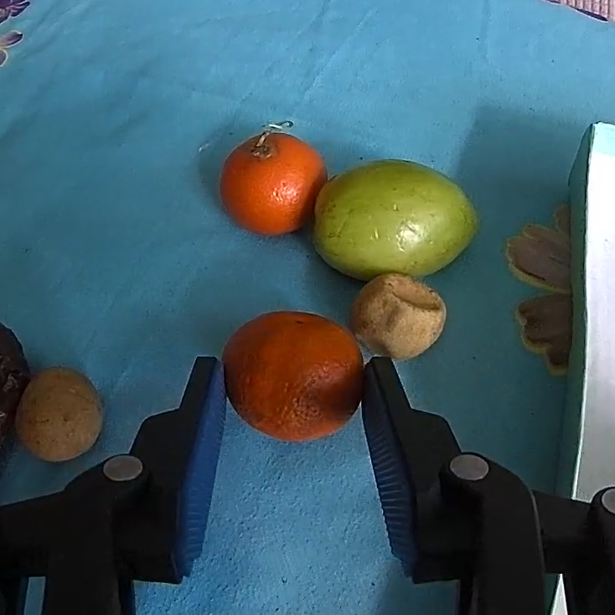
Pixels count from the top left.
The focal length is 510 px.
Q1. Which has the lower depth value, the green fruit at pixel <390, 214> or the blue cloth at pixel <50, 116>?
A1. Between the blue cloth at pixel <50, 116> and the green fruit at pixel <390, 214>, the nearer to the camera turns out to be the green fruit.

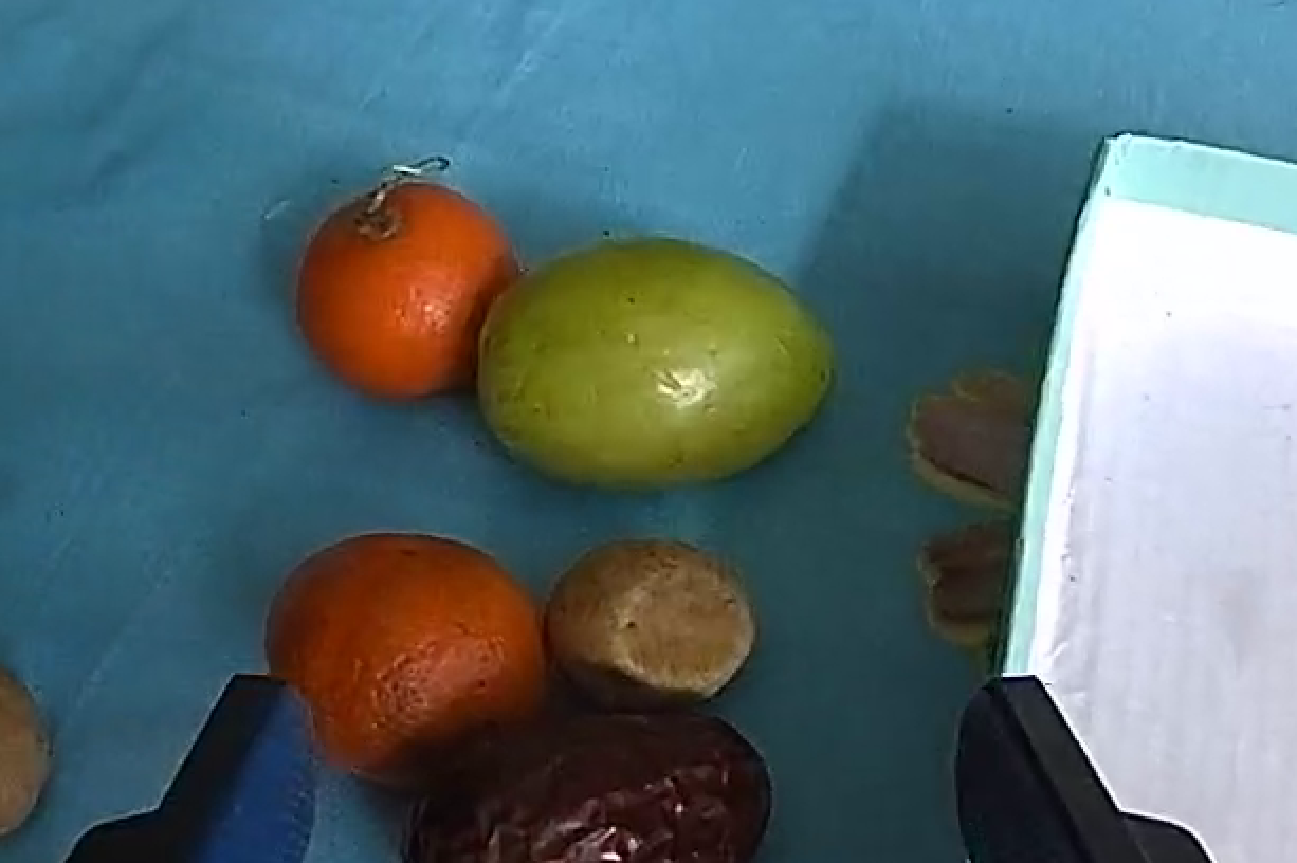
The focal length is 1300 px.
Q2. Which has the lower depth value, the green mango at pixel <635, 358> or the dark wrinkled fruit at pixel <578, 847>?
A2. Between the dark wrinkled fruit at pixel <578, 847> and the green mango at pixel <635, 358>, the nearer to the camera turns out to be the dark wrinkled fruit.

